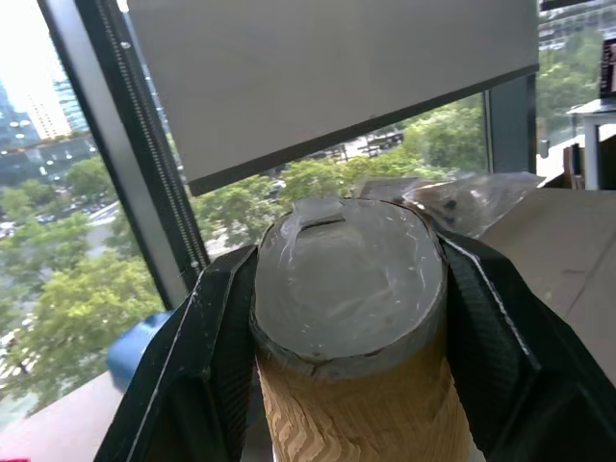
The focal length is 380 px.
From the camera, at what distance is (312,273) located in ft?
0.272

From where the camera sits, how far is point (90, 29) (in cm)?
55.5

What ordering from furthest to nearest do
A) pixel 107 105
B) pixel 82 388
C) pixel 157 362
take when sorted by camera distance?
pixel 107 105
pixel 82 388
pixel 157 362

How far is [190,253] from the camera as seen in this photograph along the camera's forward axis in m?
0.691

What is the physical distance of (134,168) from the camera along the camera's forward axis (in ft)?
2.128

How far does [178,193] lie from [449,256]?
0.649m

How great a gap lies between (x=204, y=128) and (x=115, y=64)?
162 mm

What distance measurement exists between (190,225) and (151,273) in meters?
0.170

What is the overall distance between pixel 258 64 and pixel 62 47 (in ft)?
1.054

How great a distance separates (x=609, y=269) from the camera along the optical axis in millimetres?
416

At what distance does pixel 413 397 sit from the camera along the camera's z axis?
0.075 m

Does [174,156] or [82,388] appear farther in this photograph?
[174,156]

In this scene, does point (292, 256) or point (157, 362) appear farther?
point (292, 256)

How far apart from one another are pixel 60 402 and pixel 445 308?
1.664 ft

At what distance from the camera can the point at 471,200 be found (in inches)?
24.86

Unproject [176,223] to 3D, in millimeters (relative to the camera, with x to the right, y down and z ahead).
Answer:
(-235, -14, 684)

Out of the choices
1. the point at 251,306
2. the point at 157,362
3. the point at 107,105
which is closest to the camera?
the point at 157,362

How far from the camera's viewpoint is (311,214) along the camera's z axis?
0.100 meters

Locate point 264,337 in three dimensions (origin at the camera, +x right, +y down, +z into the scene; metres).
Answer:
(-0.009, 0.021, 0.076)

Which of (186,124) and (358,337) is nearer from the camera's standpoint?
(358,337)

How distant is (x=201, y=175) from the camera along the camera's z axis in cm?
67.6

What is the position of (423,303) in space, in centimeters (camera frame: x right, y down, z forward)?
(2.2, 1.4, 7.3)
